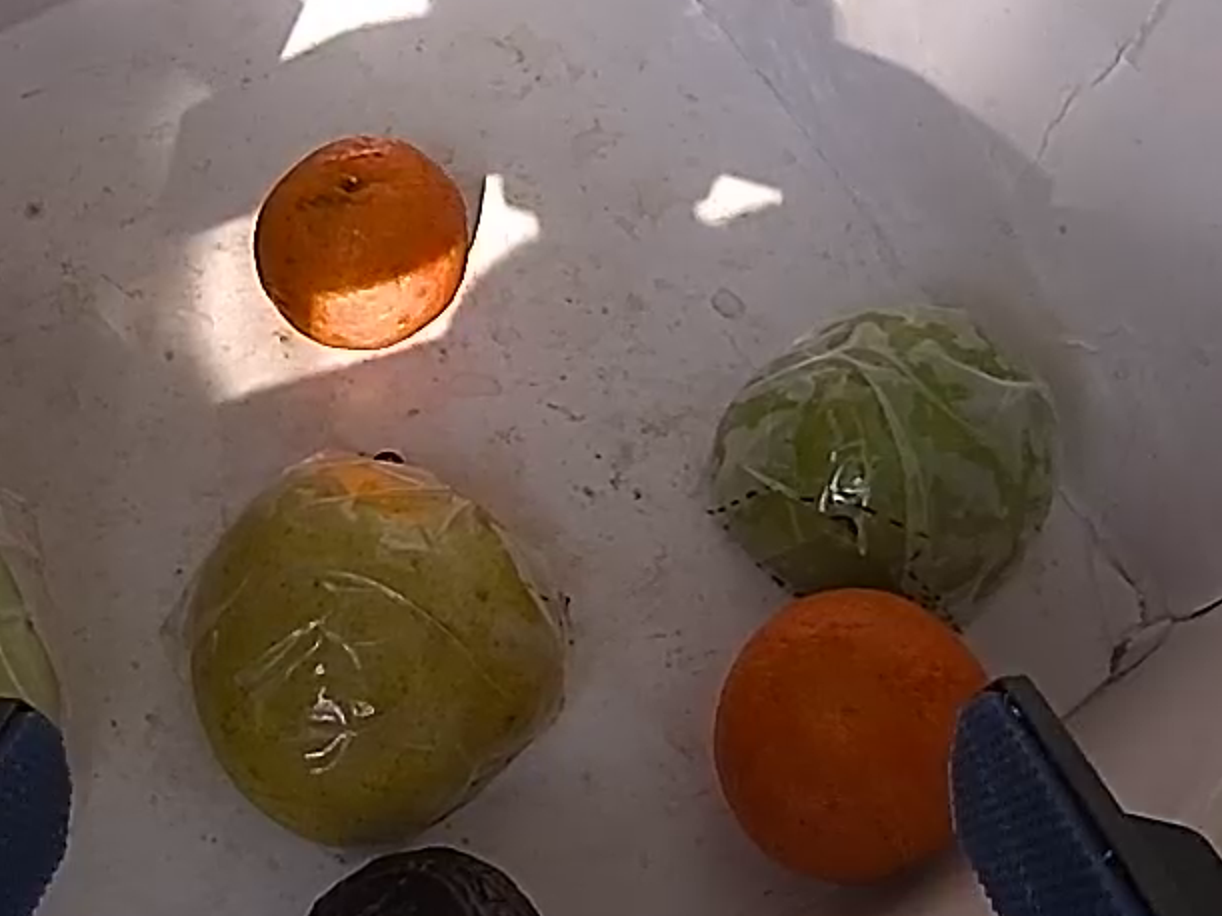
how wide the yellow-green fruit near (369, 633) is?

5.7 cm.

